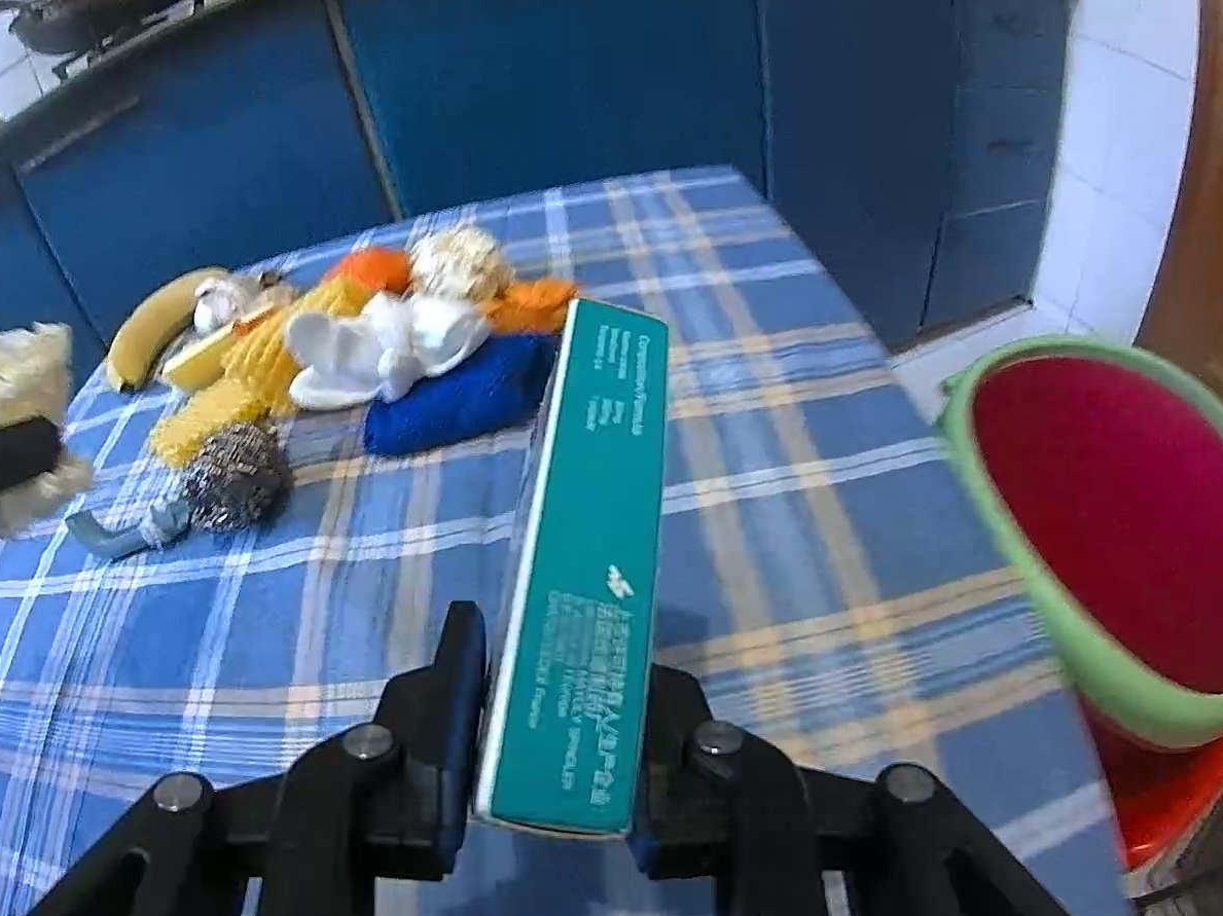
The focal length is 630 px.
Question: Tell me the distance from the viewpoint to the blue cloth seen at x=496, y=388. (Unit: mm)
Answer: Somewhere near 247mm.

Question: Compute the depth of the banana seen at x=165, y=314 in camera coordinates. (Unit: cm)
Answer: It's 42cm away.

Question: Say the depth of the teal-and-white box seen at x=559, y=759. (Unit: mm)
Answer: It's 71mm away.

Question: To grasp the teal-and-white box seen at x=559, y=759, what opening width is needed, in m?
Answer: Around 0.02m across.

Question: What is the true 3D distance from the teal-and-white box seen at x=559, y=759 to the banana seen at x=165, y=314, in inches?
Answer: About 19in.

